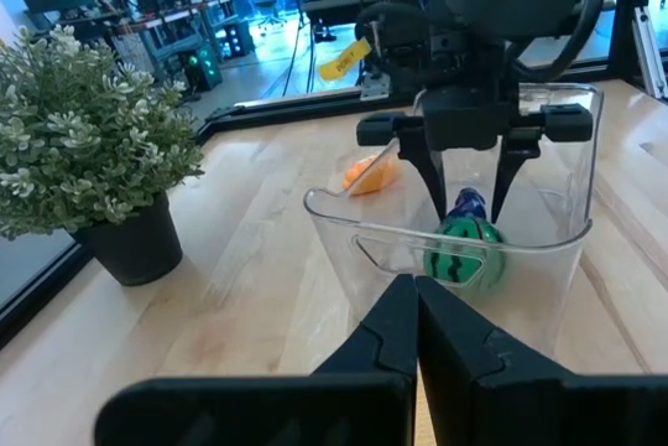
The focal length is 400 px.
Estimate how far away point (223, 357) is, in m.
0.30
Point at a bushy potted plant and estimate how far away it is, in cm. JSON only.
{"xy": [90, 148], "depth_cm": 28.0}
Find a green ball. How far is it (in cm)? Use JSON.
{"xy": [454, 264], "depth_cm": 22.1}
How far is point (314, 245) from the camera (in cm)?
40.4
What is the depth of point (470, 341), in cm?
7.0
